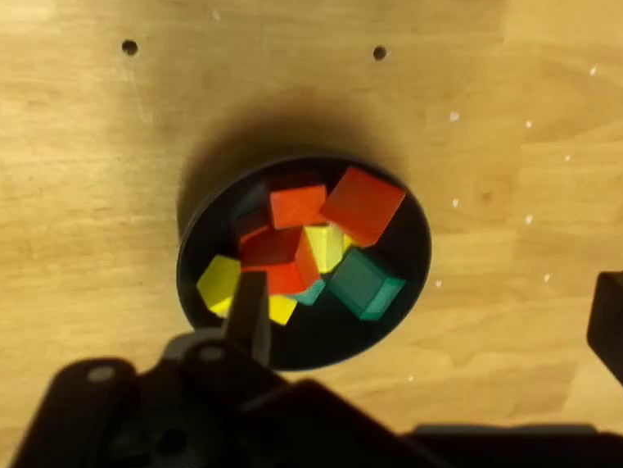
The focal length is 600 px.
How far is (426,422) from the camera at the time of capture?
1.932ft

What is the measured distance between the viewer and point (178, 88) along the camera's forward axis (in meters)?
0.388

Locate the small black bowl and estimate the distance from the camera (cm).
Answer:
(327, 343), 45.0 cm

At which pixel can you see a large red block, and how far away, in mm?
(363, 206), 391 mm

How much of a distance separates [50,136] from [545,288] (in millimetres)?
420

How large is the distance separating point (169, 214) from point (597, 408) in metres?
0.499

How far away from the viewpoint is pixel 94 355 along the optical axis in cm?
47.3

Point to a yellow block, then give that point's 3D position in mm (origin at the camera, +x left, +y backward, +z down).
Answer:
(218,280), at (64, -418, 32)

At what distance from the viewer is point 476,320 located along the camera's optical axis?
0.536m

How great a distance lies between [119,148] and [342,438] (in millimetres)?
351

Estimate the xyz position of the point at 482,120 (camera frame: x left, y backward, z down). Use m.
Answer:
(-0.127, -0.442, -0.084)

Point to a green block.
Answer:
[363, 283]

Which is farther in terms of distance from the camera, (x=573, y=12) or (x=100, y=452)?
(x=573, y=12)

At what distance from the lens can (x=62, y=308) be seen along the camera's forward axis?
0.447 metres

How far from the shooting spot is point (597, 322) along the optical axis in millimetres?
157

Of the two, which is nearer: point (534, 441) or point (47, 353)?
point (534, 441)

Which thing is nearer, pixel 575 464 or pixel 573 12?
pixel 575 464

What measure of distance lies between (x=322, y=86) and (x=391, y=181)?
8.1 cm

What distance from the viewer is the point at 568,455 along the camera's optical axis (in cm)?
8.9

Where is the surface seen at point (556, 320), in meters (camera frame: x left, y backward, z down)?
(-0.231, -0.558, 0.082)

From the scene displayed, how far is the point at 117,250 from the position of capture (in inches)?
17.07
